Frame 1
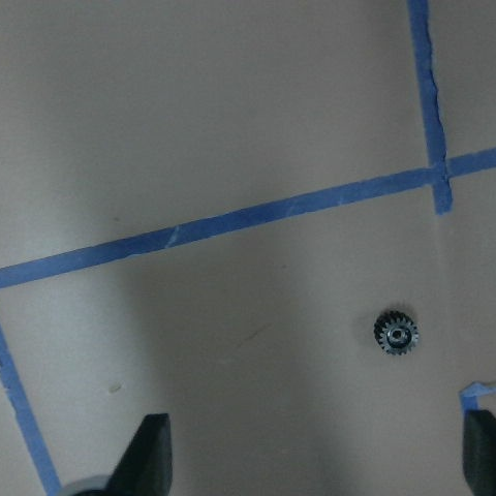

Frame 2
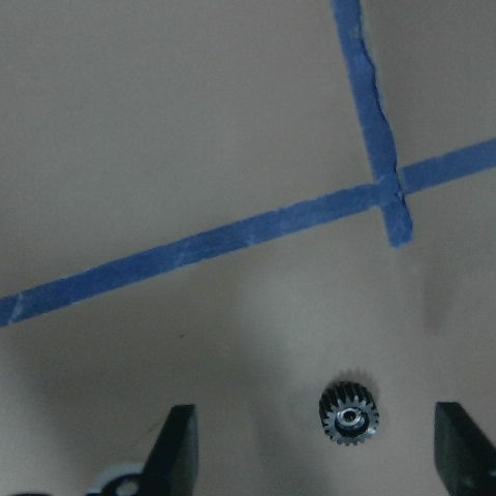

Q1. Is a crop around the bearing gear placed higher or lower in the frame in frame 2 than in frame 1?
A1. lower

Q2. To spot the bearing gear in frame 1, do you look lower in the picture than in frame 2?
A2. no

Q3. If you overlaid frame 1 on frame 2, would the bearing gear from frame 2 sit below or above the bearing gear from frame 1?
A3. below

